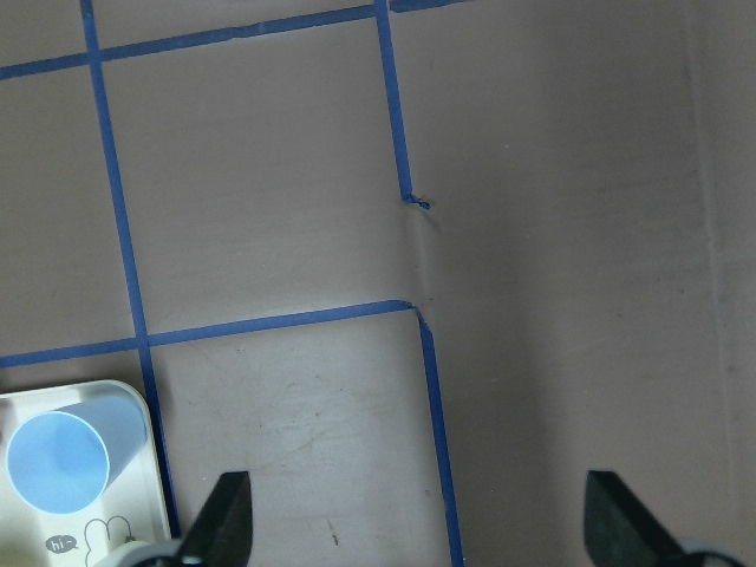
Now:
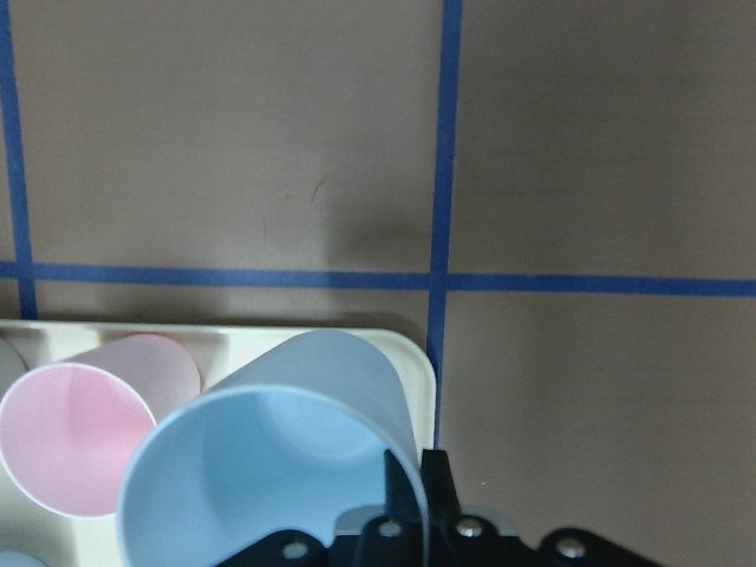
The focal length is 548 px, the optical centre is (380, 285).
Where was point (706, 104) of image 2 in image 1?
[285, 200]
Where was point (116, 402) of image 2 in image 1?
out of view
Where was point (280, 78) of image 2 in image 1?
[18, 230]
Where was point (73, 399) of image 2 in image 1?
out of view
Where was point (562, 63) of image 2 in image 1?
[188, 191]
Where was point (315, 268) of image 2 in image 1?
[62, 346]
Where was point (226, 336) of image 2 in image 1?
[11, 401]
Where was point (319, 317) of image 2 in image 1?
[70, 378]
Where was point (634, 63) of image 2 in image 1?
[232, 183]
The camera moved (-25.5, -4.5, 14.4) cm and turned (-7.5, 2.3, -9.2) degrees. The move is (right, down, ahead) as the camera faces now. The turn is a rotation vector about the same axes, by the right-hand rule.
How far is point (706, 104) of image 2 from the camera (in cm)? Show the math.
Same point in image 1: (285, 200)
Lens distortion: small
Without the rotation = (285, 200) rotated by (7.5, -2.3, 9.2) degrees = (280, 107)
Parallax in x = 280 - 706 = -426 px
Pixels from centre = 280 - 380 = -100 px
Depth = (focal length * move right - pixels from centre * move ahead) / parallax = (548 * (-25.5) - (-100) * 14.4) / (-426) = (-13974 - (-1440)) / (-426) = -12534 / (-426) = 29.4 cm
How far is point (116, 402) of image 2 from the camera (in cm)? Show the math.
Same point in image 1: out of view, so can't triangulate
Estimated depth ~ 31.8 cm
